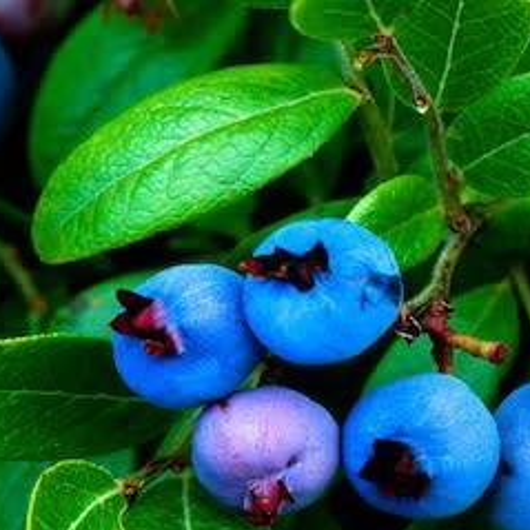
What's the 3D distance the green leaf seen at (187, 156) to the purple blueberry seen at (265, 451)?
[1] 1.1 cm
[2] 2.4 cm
2
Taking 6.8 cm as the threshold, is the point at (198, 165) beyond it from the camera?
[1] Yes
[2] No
1
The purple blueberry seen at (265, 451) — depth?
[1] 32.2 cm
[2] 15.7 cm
2
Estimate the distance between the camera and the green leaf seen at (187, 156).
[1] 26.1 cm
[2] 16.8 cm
2
